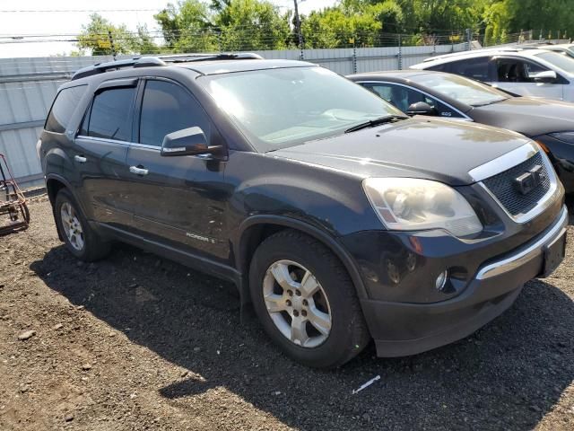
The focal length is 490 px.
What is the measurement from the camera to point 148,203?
3748 mm

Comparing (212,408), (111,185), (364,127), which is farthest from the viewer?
(111,185)

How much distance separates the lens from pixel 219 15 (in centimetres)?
4900

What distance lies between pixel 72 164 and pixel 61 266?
1208 millimetres

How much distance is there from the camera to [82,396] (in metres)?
2.94

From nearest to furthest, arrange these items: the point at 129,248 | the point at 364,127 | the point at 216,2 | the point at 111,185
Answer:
the point at 364,127 → the point at 111,185 → the point at 129,248 → the point at 216,2

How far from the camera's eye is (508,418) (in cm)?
237

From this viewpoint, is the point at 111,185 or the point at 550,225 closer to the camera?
the point at 550,225

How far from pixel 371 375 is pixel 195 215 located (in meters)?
1.56

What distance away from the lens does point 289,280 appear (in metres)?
2.86

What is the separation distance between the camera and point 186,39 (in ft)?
112

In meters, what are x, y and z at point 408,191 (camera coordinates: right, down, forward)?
(0.61, -0.12, 2.46)

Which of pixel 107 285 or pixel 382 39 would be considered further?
pixel 382 39

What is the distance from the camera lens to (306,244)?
2.69 m

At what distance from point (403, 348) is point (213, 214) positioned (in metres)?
1.46

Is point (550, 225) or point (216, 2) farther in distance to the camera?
point (216, 2)

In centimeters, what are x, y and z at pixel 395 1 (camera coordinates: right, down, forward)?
(1164, -2304, 5231)

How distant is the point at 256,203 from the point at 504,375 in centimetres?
169

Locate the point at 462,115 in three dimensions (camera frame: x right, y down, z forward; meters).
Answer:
(2.01, -1.15, 5.57)

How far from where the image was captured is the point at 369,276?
96.7 inches

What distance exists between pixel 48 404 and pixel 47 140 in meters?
3.09

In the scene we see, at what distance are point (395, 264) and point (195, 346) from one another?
1.65m

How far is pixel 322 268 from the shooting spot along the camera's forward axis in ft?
8.58
